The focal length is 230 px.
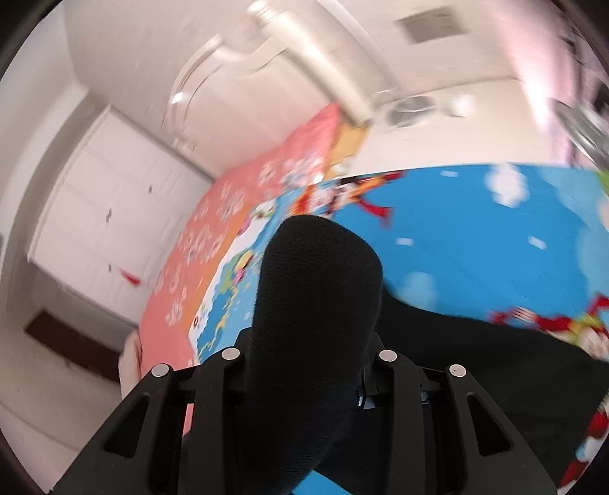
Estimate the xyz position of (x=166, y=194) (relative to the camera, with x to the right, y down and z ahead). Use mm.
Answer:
(-1358, -570, 1952)

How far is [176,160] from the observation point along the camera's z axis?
1.941 meters

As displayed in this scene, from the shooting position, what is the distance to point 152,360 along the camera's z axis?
102.4cm

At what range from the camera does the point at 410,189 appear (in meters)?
0.378

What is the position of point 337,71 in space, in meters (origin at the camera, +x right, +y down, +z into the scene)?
(0.100, -0.580, 0.581)

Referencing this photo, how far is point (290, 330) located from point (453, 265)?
0.284 m

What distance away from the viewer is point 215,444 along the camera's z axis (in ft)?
0.130

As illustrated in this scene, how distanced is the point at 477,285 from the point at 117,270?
252.8 cm

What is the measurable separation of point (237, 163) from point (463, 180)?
4.914 ft

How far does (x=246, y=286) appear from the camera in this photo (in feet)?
2.046

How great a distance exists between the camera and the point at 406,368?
7.0 cm

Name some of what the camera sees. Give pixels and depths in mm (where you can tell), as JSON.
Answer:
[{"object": "cupboard doors", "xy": [103, 205]}, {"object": "bedsheet", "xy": [476, 243], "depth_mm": 253}]

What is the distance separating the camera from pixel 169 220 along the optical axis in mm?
2021

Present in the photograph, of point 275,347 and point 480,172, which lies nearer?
point 275,347

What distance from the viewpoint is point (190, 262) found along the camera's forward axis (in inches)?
48.13

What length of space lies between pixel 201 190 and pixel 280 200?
1.804 metres

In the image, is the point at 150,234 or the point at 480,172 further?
the point at 150,234

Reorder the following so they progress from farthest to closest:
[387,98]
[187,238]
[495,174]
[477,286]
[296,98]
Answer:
[187,238] > [296,98] > [387,98] > [495,174] > [477,286]
